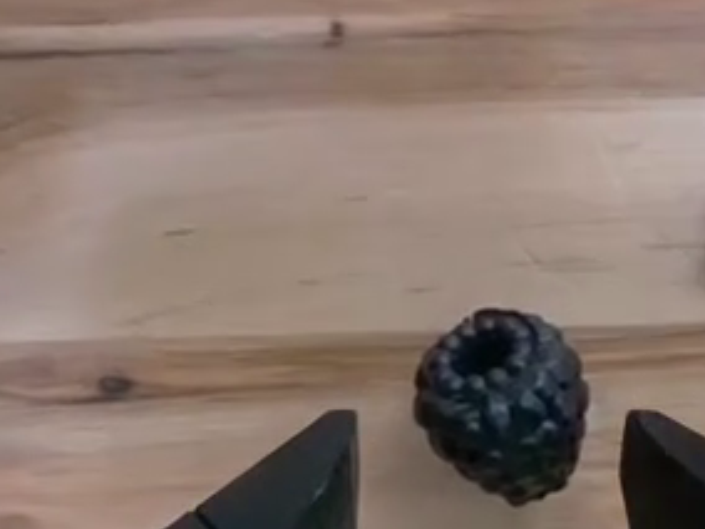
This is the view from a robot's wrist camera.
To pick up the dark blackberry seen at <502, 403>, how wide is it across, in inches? The dark blackberry seen at <502, 403>: about 0.9 inches.
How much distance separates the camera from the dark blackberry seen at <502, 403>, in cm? Its depth is about 10.3 centimeters.
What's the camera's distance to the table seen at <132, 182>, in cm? Estimated at 11.3 centimeters.
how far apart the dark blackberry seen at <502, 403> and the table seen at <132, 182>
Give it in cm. About 6.0 centimeters apart.
